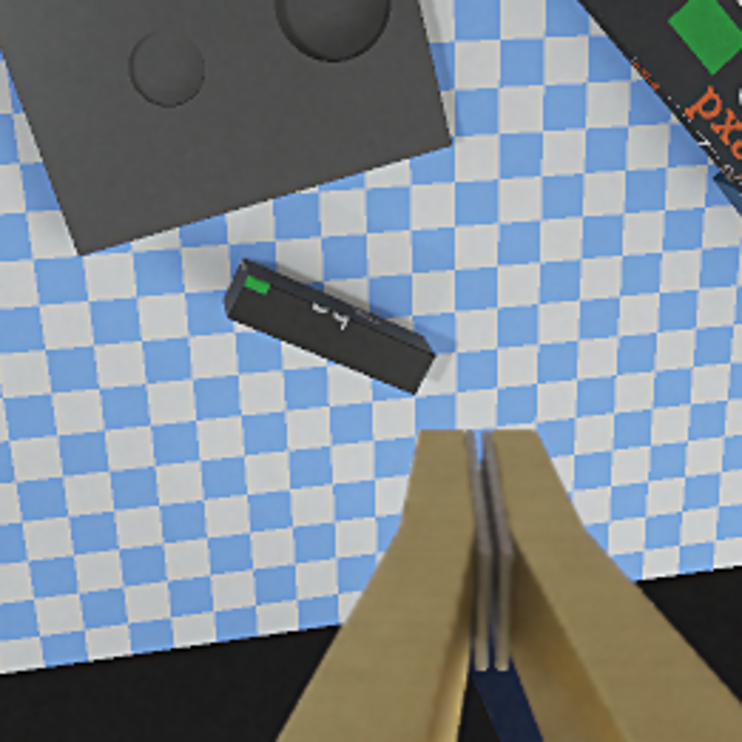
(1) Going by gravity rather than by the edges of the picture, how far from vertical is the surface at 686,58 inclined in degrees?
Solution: 79°
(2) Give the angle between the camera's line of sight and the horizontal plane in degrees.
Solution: 66°
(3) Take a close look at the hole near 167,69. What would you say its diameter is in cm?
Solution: 3 centimeters
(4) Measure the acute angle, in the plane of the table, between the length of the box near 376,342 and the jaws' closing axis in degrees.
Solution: 27°
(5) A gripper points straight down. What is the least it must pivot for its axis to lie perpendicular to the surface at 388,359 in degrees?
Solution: 0°
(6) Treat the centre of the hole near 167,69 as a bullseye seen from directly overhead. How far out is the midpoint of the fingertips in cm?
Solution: 3 centimeters
